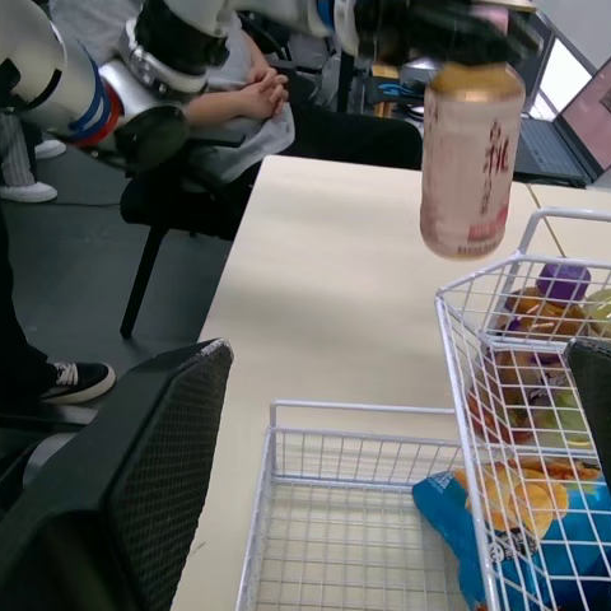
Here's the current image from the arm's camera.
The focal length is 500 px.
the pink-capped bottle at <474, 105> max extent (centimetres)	12.0
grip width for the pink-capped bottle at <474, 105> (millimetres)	55
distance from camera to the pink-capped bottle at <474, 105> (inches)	11.1
